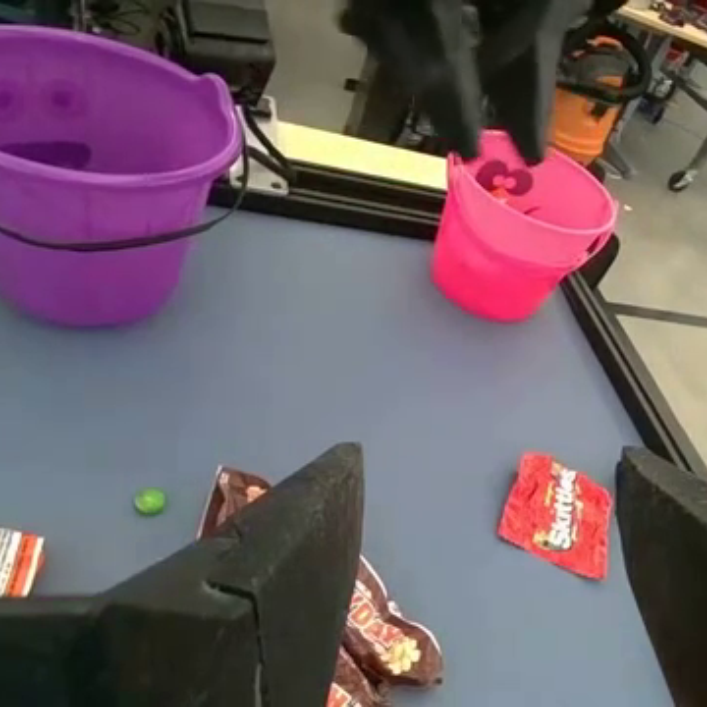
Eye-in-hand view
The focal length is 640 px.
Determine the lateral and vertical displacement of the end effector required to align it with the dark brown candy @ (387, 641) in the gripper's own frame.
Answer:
1.3 inches to the left, 7.2 inches down
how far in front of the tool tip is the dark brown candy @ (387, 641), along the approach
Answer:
5.7 inches
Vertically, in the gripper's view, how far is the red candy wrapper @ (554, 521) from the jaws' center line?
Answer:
7.6 inches down
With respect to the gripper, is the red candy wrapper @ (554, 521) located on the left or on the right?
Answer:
Right
